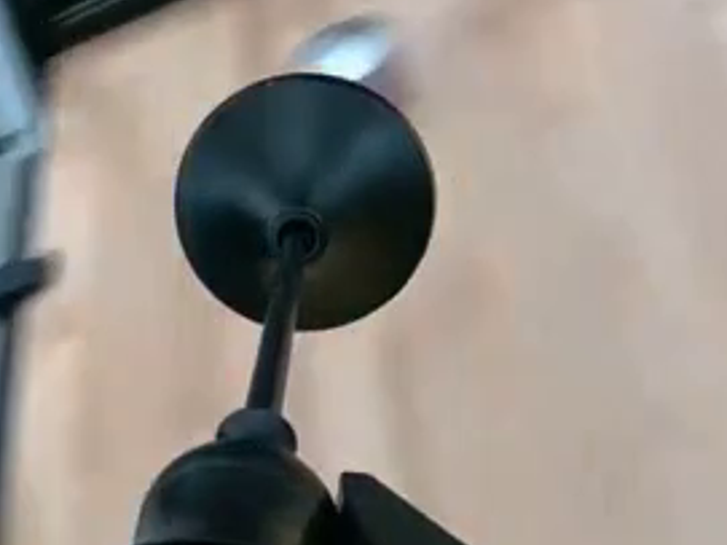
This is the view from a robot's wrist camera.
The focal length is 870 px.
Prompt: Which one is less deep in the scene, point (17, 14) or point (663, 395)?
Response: Point (663, 395)

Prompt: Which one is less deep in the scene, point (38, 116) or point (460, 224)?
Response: Point (460, 224)

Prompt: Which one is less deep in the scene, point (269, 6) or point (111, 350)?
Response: Point (111, 350)

